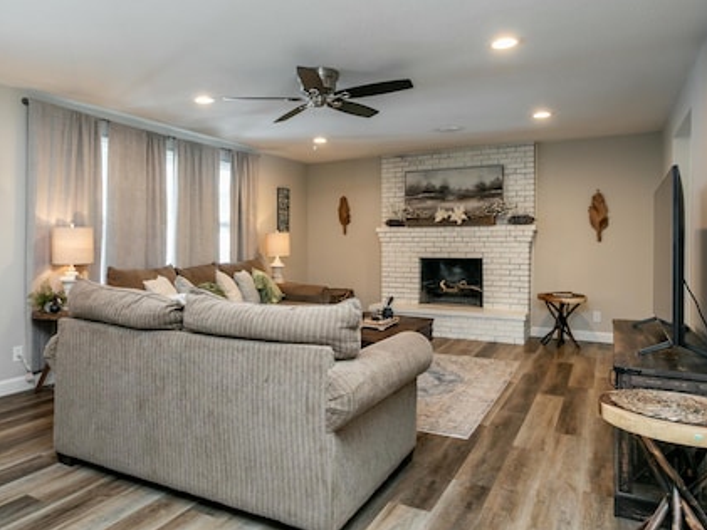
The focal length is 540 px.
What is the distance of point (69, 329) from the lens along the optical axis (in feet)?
8.77

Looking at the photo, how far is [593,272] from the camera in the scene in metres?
6.60

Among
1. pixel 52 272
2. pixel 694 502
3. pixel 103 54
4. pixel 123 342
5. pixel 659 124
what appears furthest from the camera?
pixel 659 124

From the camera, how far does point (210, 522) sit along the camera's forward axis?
2.26m

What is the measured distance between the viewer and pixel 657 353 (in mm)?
2723

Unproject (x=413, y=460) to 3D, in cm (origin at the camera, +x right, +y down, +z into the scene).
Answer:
(31, 105, 300)

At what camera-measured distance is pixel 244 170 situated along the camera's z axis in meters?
6.49

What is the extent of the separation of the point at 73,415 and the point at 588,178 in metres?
5.97

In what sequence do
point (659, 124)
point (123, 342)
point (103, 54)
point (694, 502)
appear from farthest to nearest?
1. point (659, 124)
2. point (103, 54)
3. point (123, 342)
4. point (694, 502)

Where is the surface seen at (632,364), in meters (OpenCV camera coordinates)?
(1.19, 0.43, 2.50)

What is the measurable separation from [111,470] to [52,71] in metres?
2.66

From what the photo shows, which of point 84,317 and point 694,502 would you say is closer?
point 694,502

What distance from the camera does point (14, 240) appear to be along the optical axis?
3910mm

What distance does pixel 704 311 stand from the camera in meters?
3.37

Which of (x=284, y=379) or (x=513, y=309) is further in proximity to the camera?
(x=513, y=309)

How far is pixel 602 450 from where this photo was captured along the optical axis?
10.6 feet

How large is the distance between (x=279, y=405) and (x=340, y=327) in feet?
1.27

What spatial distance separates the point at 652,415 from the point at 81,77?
3.86m

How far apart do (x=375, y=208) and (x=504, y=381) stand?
11.8 feet

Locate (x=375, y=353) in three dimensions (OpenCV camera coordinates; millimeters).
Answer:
(87, 387, 2412)

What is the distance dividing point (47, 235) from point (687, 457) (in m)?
4.34

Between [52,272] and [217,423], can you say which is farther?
[52,272]

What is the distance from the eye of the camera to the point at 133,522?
2.21 meters
